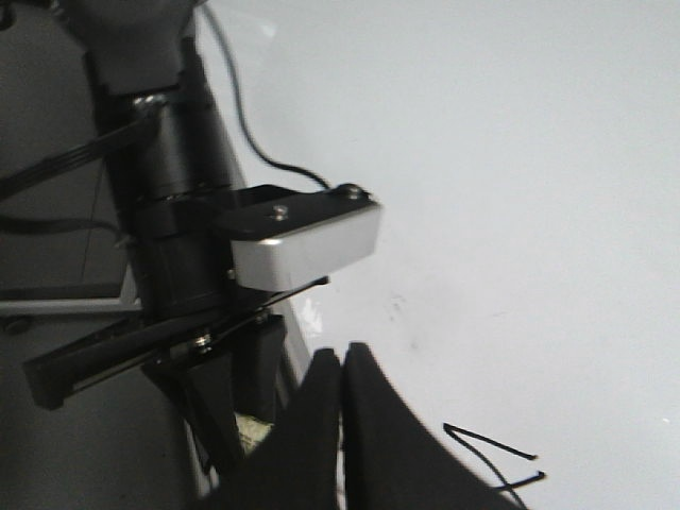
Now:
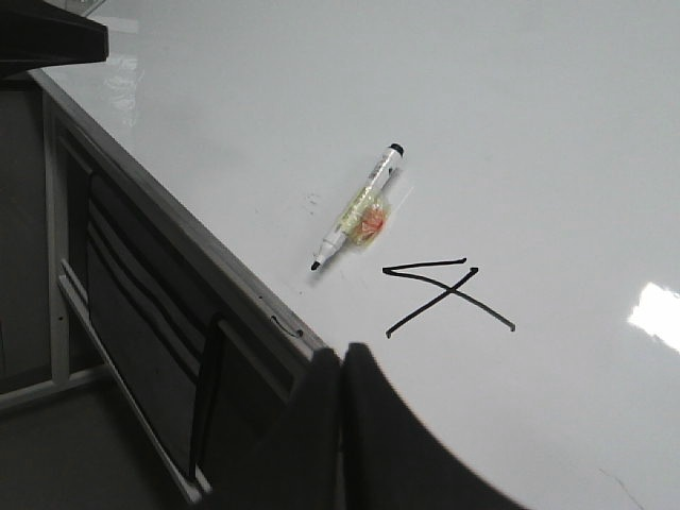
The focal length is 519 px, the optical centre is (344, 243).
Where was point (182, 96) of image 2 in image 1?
[305, 118]
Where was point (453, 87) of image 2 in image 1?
[591, 235]
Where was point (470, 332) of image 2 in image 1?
out of view
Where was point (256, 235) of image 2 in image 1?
[328, 316]
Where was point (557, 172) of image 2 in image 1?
[675, 401]
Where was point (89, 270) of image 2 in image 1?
hidden
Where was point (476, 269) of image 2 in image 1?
[544, 475]
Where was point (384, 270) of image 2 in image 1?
[444, 425]
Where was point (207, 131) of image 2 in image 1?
[317, 171]
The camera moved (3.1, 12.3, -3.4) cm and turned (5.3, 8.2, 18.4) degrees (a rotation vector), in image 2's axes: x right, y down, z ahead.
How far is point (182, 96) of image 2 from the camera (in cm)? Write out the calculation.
Match in image 1: (305, 118)
Lens distortion: small
Corrected for the turn = (305, 118) rotated by (-5.3, -8.2, -18.4) degrees = (201, 195)
Parallax in y = 195 - 96 = 99 px
Pixels from centre = 195 - 243 = -48 px
Depth = (focal length * move down - pixels from centre * move ahead) / parallax = (519 * 12.3 - (-48) * (-3.4)) / 99 = (6383.7 - 163.2) / 99 = 6220.5 / 99 = 62.8 cm
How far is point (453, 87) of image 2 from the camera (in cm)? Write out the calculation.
Match in image 1: (591, 235)
Lens distortion: small
Corrected for the turn = (591, 235) rotated by (-5.3, -8.2, -18.4) degrees = (499, 220)
Parallax in y = 220 - 87 = 133 px
Pixels from centre = 220 - 243 = -23 px
Depth = (focal length * move down - pixels from centre * move ahead) / parallax = (519 * 12.3 - (-23) * (-3.4)) / 133 = (6383.7 - 78.2) / 133 = 6305.5 / 133 = 47.4 cm
